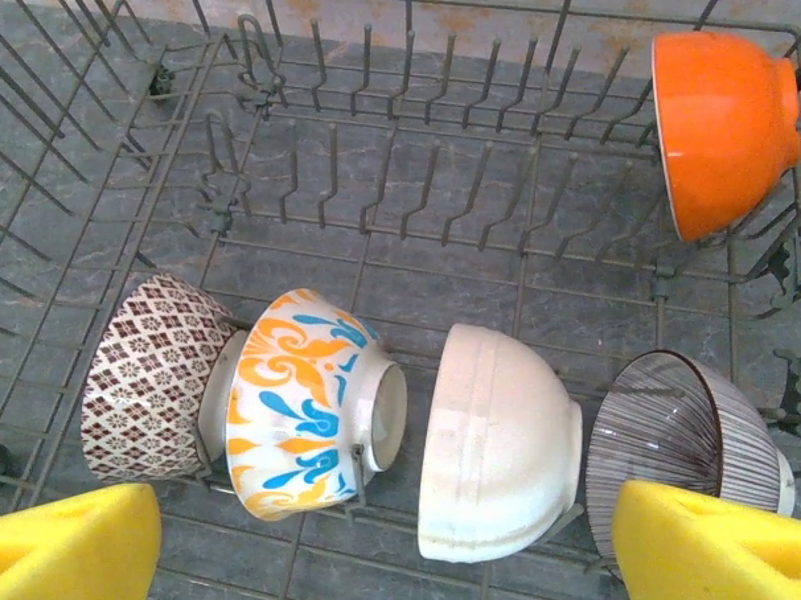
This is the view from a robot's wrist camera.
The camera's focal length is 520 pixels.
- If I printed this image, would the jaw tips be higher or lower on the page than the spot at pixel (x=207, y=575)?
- higher
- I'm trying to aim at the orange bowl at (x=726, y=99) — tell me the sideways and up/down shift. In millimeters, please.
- right: 167 millimetres, up: 57 millimetres
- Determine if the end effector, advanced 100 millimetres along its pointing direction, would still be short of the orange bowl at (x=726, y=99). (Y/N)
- Y
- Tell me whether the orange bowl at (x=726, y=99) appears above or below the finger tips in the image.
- above
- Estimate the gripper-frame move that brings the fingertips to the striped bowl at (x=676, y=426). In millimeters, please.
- right: 156 millimetres, down: 102 millimetres, forward: 152 millimetres
